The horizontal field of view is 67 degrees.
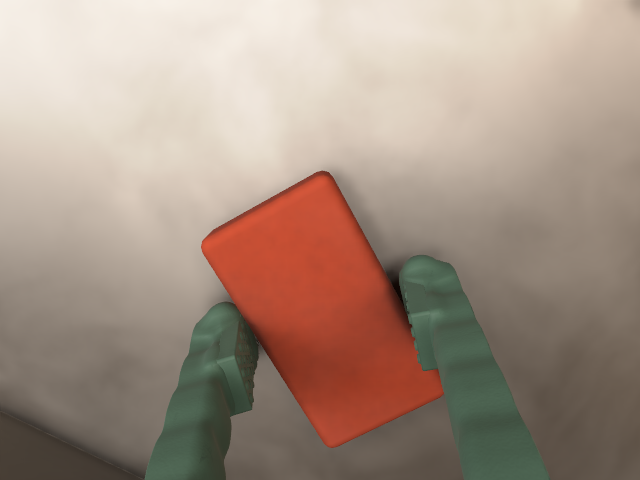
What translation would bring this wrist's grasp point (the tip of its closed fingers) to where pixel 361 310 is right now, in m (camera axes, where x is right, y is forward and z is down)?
(0.011, -0.009, -0.003)

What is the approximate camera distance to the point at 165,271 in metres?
0.178

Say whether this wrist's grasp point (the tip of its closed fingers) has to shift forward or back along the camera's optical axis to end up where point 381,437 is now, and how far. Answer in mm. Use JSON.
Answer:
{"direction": "forward", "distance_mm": 23}

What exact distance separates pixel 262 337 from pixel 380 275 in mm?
45

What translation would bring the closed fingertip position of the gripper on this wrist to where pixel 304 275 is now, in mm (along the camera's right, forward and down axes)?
(-8, -13, -14)

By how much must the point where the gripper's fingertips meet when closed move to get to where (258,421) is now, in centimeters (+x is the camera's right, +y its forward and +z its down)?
(-2.7, 2.1, 4.6)

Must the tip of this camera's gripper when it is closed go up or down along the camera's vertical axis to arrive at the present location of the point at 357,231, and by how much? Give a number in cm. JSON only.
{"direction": "up", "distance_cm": 2.9}

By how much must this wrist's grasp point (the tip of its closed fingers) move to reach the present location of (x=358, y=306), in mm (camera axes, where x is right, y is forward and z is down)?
(10, -10, -4)

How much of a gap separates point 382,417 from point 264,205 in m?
0.085

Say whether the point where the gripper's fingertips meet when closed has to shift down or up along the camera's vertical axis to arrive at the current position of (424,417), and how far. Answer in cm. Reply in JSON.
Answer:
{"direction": "down", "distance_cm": 4.4}

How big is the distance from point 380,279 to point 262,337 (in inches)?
1.74

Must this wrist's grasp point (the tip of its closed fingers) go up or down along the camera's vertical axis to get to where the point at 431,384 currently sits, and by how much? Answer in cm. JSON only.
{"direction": "down", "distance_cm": 2.4}

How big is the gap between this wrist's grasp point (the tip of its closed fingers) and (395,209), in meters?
0.044

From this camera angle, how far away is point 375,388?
16.9 cm

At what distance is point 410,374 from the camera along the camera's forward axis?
0.551 feet

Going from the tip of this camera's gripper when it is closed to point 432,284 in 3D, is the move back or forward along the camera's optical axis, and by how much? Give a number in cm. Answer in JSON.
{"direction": "back", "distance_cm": 2.1}

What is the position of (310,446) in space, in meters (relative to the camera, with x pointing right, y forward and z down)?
(-0.004, 0.196, 0.083)

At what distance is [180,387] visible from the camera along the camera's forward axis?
0.425ft

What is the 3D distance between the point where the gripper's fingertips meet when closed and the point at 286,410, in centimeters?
4.8

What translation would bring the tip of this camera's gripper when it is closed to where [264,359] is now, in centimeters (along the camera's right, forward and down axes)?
(-2.4, 1.5, 2.0)
